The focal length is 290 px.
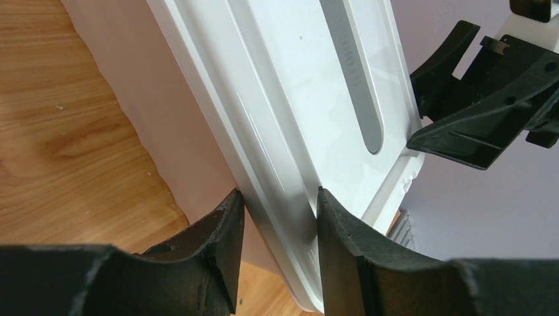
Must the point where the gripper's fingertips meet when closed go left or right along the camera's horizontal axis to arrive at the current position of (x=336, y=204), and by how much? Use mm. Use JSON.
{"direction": "right", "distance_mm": 23}

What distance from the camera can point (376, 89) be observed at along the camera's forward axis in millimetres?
202

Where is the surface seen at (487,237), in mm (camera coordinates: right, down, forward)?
(452, 171, 628)

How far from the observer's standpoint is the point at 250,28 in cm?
11.8

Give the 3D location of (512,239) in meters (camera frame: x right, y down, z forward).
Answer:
(0.485, 0.168, 0.599)

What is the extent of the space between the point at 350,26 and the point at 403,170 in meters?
0.12

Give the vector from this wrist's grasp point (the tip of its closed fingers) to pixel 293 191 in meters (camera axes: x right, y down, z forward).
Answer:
(0.005, -0.003, -0.019)

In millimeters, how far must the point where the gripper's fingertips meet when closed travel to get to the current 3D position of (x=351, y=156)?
54

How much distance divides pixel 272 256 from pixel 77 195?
0.15m

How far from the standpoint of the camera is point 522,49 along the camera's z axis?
23.8 centimetres

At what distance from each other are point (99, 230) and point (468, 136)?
304mm

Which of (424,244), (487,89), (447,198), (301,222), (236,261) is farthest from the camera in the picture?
(424,244)

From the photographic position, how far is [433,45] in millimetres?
546

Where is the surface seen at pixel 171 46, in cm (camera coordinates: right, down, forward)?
(-4.2, -4.2, 10.5)

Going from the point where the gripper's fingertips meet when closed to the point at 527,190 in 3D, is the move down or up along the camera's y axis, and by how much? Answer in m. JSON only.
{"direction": "down", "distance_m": 0.041}

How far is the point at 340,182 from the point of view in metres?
0.16

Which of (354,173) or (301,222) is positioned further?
(354,173)

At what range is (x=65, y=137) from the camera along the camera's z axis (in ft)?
0.64

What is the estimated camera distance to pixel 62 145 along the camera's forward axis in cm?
19.4

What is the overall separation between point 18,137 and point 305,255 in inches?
7.57

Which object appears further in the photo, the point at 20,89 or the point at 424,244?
the point at 424,244

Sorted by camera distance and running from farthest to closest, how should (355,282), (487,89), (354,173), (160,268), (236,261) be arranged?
(487,89) > (354,173) > (236,261) > (355,282) > (160,268)

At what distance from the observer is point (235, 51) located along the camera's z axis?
0.11 meters

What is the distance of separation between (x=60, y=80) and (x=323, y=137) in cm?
18.6

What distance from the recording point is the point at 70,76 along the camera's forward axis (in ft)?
0.66

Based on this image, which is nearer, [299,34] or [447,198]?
[299,34]

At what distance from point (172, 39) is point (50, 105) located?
0.15 m
